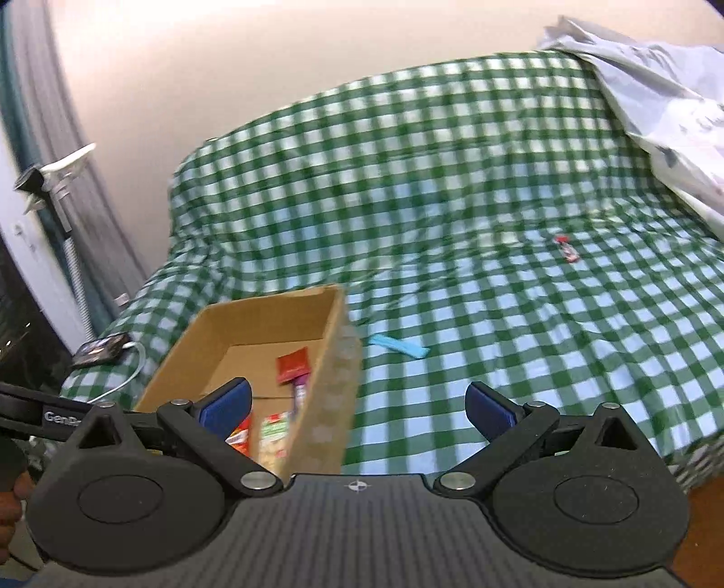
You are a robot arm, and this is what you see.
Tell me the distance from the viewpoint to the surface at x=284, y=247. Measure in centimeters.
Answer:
83.9 cm
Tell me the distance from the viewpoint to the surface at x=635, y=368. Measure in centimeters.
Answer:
34.7 cm
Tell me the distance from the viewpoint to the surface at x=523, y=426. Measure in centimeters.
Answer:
7.5 cm
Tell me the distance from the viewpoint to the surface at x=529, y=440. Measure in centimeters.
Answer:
6.9 cm
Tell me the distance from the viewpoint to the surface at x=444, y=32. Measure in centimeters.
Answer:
68.2 cm
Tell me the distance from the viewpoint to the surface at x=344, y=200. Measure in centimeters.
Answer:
78.1 cm
